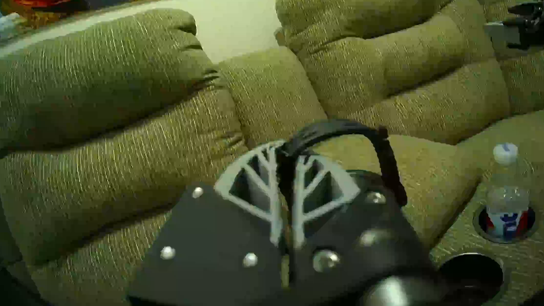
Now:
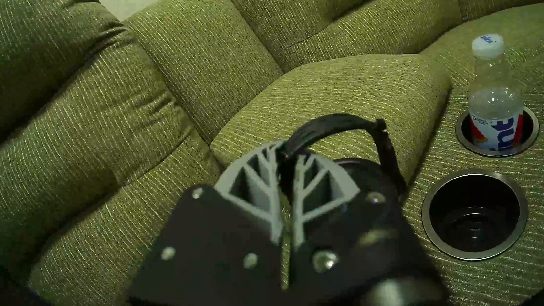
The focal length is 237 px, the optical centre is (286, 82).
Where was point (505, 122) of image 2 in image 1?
[510, 215]
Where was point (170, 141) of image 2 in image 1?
hidden
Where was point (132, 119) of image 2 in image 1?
[212, 148]
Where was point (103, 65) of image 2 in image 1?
[199, 101]
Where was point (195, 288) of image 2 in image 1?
on the gripper
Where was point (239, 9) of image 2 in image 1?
[308, 74]
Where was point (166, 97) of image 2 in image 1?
[239, 136]
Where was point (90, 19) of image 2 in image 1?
[196, 64]
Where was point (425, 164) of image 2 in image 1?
[441, 240]
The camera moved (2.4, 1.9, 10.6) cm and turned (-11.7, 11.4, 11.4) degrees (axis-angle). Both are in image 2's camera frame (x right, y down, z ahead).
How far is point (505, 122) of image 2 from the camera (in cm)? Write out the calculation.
Match in image 1: (510, 215)
Lens distortion: too large to triangulate
Estimated depth ≈ 23.5 cm
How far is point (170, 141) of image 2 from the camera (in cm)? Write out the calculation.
Match in image 1: hidden, so can't triangulate
Estimated depth ≈ 40.5 cm
